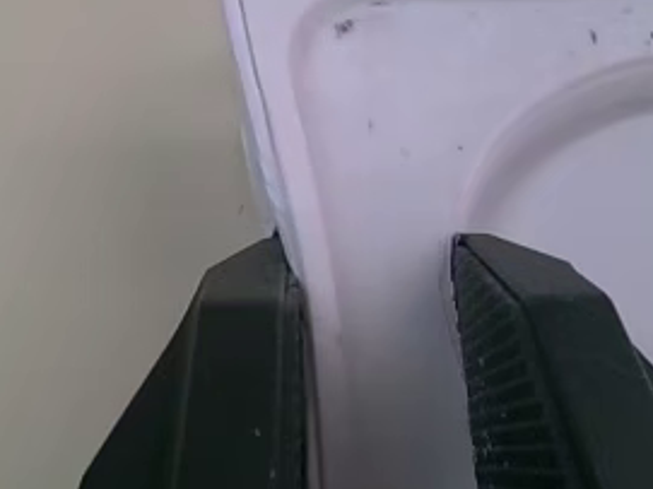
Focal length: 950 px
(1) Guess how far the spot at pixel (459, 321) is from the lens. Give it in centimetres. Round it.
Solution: Approximately 9 centimetres.
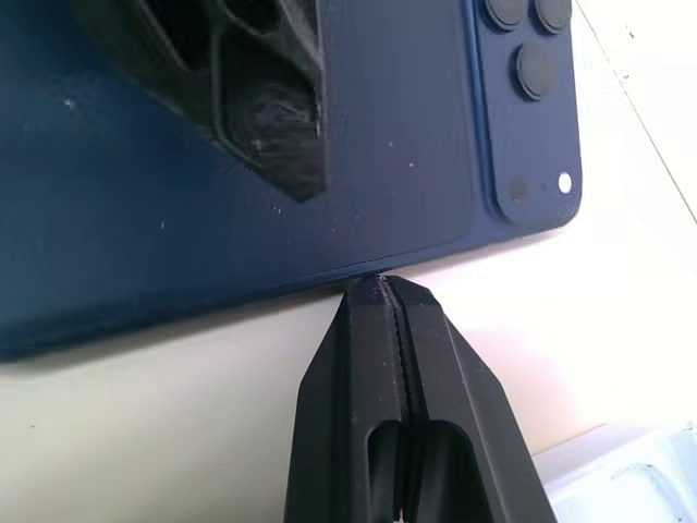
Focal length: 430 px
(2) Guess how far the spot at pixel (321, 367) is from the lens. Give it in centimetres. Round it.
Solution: Approximately 7 centimetres.
